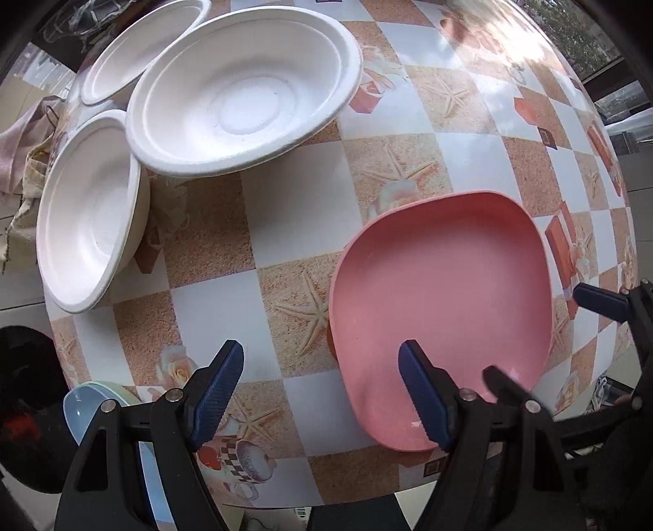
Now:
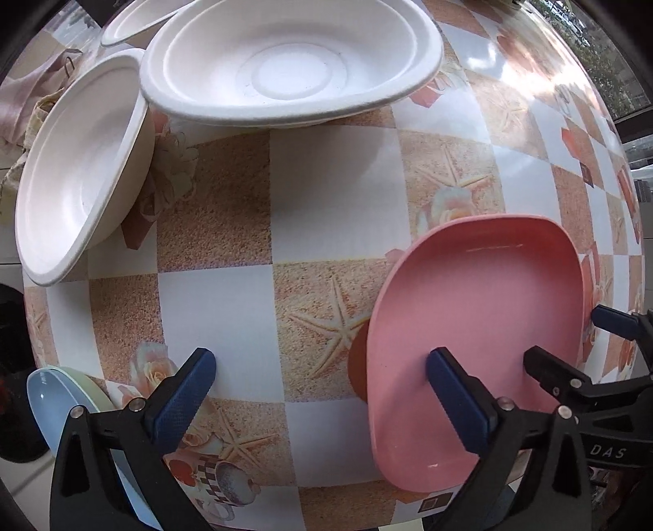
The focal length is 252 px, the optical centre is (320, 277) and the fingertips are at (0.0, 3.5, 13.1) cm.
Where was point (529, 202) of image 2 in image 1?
[480, 177]
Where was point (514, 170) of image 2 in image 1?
[460, 151]
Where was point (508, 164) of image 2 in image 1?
[453, 147]
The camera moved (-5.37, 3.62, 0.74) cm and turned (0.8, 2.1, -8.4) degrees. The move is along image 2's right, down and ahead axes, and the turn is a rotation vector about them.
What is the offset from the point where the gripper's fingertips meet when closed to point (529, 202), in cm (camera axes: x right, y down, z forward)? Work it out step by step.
Match in image 1: (480, 177)
Lens distortion: too large to triangulate
Depth ≈ 13.7 cm
Right of the camera ≈ 16.2 cm
Down from the camera ≈ -5.8 cm
Offset = (right, down, depth) - fingertips = (16.2, -5.8, 13.7) - (0.0, 3.5, 13.1) = (16.2, -9.3, 0.6) cm
Would closing now pinch that exact spot? no
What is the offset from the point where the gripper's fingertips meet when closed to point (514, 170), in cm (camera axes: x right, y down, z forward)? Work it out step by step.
Match in image 1: (460, 151)
Lens distortion: too large to triangulate
Depth ≈ 13.6 cm
Right of the camera ≈ 14.9 cm
Down from the camera ≈ -8.2 cm
Offset = (right, down, depth) - fingertips = (14.9, -8.2, 13.6) - (0.0, 3.5, 13.1) = (14.9, -11.7, 0.5) cm
Would closing now pinch that exact spot? no
